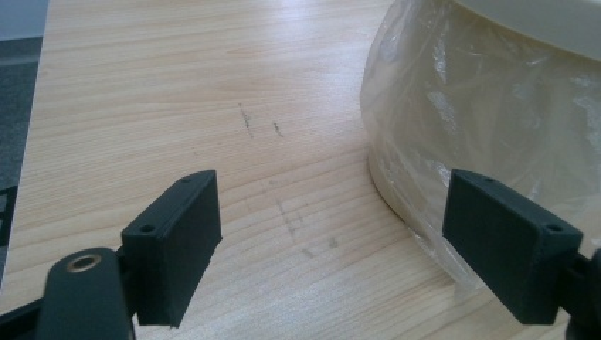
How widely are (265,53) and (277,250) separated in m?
0.209

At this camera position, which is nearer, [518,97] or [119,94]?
[518,97]

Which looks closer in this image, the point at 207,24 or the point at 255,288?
the point at 255,288

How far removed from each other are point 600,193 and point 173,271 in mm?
148

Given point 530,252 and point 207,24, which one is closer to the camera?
point 530,252

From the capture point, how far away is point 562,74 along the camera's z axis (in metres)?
0.095

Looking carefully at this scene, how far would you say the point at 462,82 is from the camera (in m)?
0.116

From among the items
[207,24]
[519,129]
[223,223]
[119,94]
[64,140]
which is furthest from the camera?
[207,24]

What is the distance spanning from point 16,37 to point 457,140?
5.418 feet

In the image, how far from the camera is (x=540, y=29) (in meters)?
0.091

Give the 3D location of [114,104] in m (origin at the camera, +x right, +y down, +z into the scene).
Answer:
(-0.149, -0.052, 0.245)

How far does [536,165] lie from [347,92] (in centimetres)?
18.2

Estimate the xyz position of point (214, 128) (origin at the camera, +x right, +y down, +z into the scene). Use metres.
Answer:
(-0.065, -0.032, 0.236)

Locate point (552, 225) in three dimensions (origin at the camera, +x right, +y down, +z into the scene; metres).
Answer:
(0.055, 0.012, 0.066)

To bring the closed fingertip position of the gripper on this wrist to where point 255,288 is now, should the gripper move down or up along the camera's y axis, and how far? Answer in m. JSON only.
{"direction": "down", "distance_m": 0.057}

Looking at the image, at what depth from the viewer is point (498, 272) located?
7.6cm

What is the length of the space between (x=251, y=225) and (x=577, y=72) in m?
0.161

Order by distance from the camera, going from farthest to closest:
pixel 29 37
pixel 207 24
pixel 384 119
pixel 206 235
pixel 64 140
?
pixel 29 37
pixel 207 24
pixel 64 140
pixel 384 119
pixel 206 235

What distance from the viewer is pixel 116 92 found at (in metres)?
0.254

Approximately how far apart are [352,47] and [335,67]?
44 mm

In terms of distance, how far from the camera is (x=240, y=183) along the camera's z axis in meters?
0.206

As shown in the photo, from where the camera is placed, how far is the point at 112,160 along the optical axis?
0.686 ft

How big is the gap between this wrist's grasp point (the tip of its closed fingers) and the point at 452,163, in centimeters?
5.9

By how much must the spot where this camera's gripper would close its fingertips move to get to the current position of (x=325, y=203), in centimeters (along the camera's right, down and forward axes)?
(0.6, 1.6, 8.8)

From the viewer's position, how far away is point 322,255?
17.8 cm

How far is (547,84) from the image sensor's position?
98 millimetres

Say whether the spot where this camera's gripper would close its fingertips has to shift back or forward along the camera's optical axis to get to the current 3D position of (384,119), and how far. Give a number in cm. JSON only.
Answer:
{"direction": "forward", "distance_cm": 3.8}
